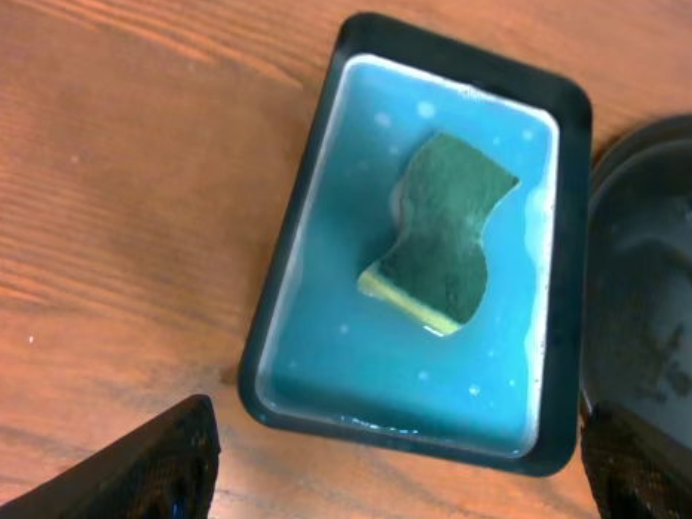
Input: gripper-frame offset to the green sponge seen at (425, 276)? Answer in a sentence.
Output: The gripper should go 15 millimeters to the right, 65 millimeters down and 177 millimeters forward.
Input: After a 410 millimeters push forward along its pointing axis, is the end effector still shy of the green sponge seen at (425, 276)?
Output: no
